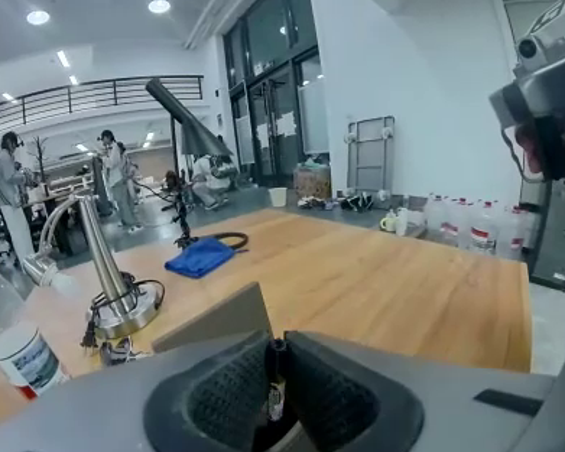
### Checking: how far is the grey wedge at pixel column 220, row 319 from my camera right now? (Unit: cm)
Approx. 13.1 cm.

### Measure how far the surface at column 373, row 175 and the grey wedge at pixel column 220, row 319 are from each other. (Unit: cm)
Approx. 289.3 cm.

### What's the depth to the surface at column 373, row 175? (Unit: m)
Approx. 2.660 m.

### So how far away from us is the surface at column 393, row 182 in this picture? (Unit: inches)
Approx. 98.3 in.

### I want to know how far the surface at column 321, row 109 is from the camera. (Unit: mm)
Approx. 3463 mm.

